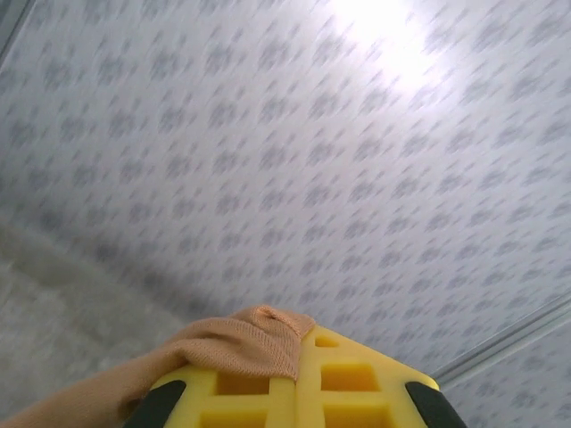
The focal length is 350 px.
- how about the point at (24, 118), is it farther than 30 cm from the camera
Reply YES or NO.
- YES.
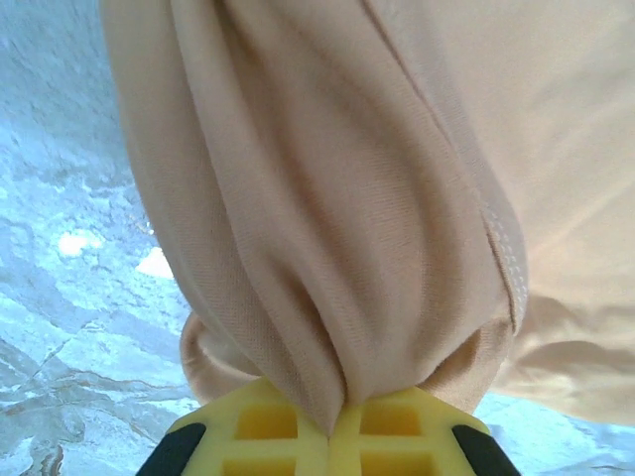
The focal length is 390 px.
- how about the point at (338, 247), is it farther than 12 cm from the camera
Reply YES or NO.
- NO.
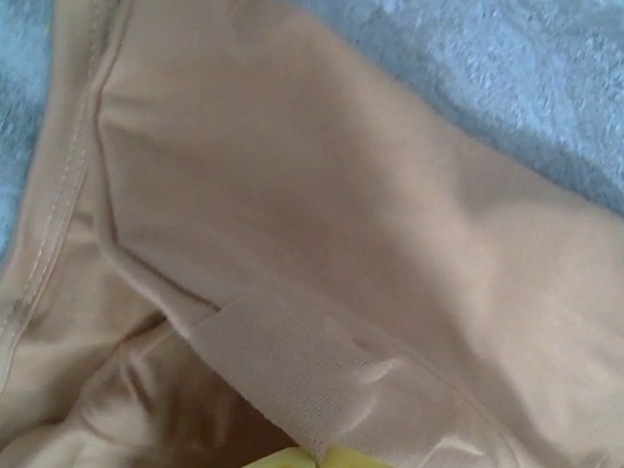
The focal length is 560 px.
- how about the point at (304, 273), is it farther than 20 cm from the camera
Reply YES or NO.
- NO.
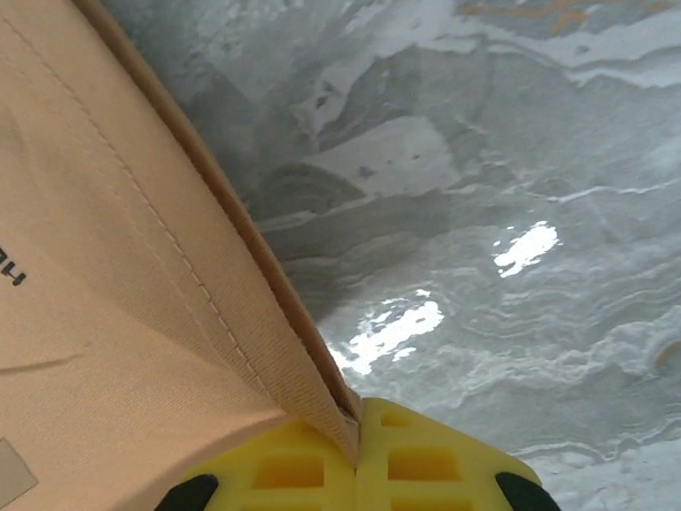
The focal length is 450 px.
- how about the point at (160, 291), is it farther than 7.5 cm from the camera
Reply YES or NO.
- YES.
